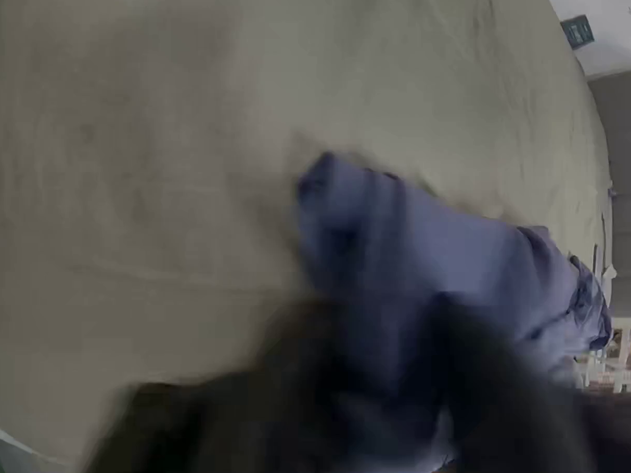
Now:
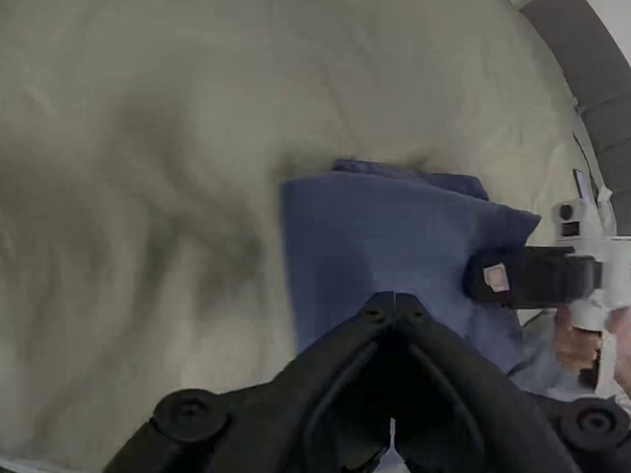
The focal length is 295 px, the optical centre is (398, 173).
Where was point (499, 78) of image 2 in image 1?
[575, 153]
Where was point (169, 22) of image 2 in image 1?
[458, 46]
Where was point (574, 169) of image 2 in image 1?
[595, 245]
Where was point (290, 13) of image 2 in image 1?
[507, 70]
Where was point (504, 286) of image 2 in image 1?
moved
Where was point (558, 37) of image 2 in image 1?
[613, 120]
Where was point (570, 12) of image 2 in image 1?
[630, 101]
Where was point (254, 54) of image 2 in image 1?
[497, 103]
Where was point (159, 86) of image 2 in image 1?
[460, 109]
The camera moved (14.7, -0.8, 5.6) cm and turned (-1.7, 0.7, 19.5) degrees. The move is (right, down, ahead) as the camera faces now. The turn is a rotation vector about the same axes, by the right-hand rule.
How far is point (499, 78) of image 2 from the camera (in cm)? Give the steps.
Match in image 1: (575, 153)
Lens distortion: too large to triangulate
Depth ≈ 49.8 cm
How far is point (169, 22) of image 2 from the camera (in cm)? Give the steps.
Match in image 1: (458, 46)
Lens distortion: too large to triangulate
Depth ≈ 13.0 cm
